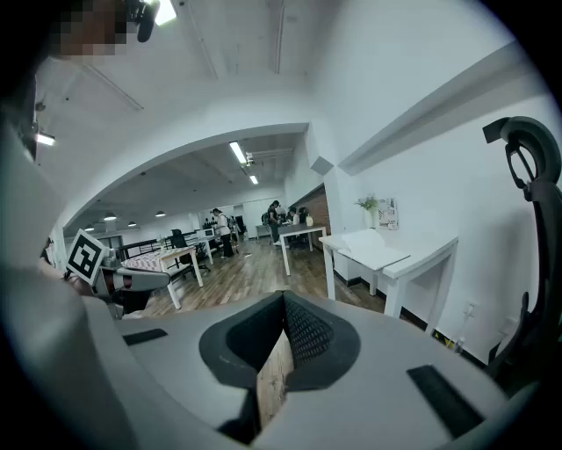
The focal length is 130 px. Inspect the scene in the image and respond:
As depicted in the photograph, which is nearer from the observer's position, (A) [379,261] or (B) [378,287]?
(A) [379,261]

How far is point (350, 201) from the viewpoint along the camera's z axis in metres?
1.41

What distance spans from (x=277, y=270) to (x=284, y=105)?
2683 millimetres

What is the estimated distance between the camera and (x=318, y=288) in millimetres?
1603

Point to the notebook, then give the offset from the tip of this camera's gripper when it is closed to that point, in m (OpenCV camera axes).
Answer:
[375,248], offset (0.456, 0.061, 0.461)

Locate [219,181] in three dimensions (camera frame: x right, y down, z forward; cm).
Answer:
(-267.6, -180.4, 503.7)

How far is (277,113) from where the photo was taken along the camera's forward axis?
1.42m

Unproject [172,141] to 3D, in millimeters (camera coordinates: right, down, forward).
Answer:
(-1542, -1166, 1332)

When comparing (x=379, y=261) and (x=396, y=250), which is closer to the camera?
(x=379, y=261)

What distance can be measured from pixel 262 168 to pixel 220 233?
2.97 m

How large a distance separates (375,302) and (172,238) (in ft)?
12.89

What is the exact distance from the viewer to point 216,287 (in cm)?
205.4

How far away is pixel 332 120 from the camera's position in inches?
48.65

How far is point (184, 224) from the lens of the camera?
4867 mm

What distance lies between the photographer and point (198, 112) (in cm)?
133.5

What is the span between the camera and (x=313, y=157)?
1613 mm

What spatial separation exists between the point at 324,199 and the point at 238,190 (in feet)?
12.76

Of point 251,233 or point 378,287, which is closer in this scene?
point 378,287
